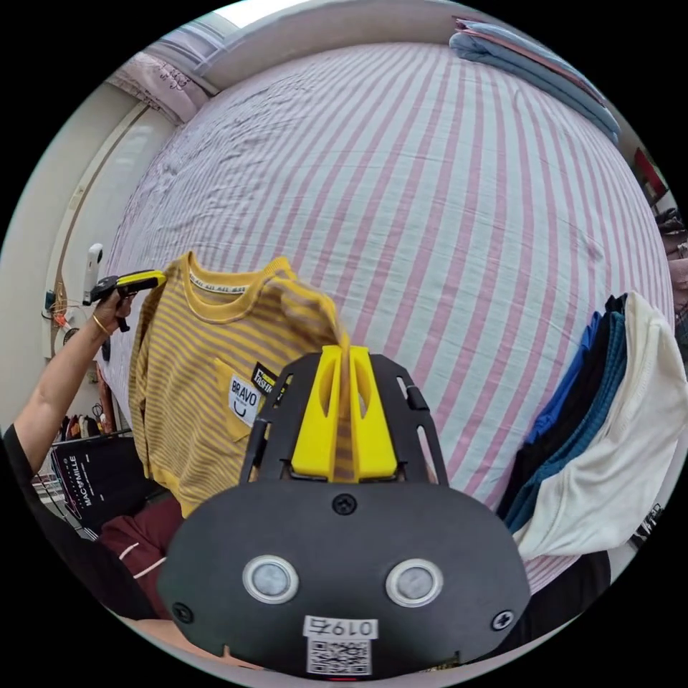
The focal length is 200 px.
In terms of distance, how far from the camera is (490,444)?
0.152 m

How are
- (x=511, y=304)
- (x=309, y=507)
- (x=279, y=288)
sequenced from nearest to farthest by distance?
(x=309, y=507) → (x=511, y=304) → (x=279, y=288)

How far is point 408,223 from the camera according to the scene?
0.175 metres

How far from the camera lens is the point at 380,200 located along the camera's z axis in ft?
0.601

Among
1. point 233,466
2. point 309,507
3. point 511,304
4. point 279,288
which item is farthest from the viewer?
point 233,466

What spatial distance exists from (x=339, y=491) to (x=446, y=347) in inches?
6.21

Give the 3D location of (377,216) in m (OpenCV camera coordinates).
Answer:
(0.034, -0.139, 0.185)

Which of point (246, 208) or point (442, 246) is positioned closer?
point (442, 246)

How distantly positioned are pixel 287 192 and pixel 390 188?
14.0cm

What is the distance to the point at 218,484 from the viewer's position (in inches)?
10.65

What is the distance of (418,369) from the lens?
0.578 ft

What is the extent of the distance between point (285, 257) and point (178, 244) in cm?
34.9

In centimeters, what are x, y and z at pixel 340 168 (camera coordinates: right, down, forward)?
(-0.6, -23.0, 19.6)

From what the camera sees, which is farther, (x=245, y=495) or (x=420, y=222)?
(x=420, y=222)

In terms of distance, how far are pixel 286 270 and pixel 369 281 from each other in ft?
0.317

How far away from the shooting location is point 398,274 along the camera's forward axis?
181 millimetres

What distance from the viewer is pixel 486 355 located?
15.6 cm

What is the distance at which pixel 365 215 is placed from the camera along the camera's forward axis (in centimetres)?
18.9

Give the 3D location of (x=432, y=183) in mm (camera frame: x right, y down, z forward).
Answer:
(96, -182, 165)

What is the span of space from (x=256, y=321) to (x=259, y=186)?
8.62 inches

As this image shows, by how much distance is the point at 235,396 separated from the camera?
241mm

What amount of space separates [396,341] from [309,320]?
8.4cm
